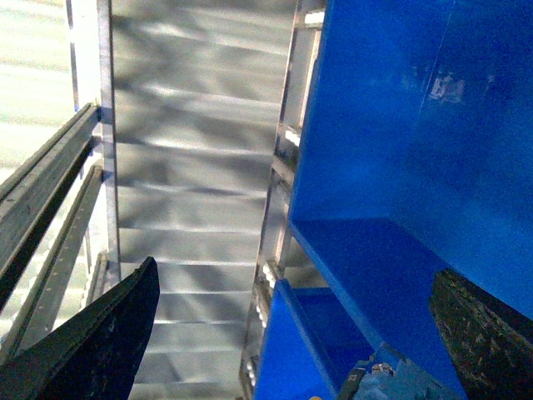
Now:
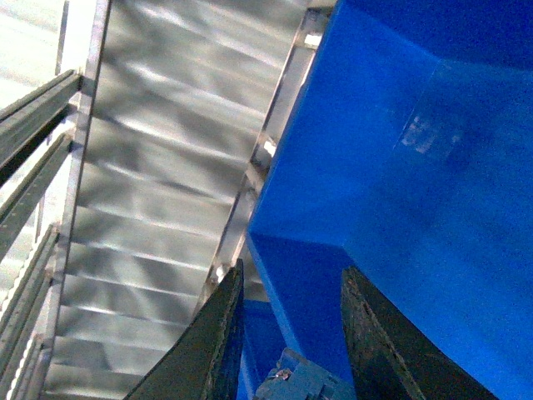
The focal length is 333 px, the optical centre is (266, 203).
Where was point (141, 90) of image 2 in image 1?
[157, 107]
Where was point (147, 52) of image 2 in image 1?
[156, 70]
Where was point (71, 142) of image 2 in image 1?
[101, 171]
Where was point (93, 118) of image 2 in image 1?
[118, 144]
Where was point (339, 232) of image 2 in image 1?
[381, 203]
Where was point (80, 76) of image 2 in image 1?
[97, 107]
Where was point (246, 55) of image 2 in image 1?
[250, 50]
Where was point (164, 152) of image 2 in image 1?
[190, 163]
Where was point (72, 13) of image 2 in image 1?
[78, 50]
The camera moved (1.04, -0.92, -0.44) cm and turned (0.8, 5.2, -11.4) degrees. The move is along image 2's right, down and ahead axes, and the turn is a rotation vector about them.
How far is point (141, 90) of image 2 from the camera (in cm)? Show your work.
In image 1: (157, 107)
Lens distortion: small
Without the rotation = (157, 107) rotated by (-0.8, -5.2, 11.4) degrees = (145, 86)
Parallax in x = 145 - 141 = 4 px, too small to triangulate
Estimated depth ~ 95.3 cm
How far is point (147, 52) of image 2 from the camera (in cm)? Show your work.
In image 1: (156, 70)
Lens distortion: small
Without the rotation = (156, 70) rotated by (-0.8, -5.2, 11.4) degrees = (152, 49)
Parallax in x = 152 - 147 = 5 px, too small to triangulate
Estimated depth ~ 92.1 cm
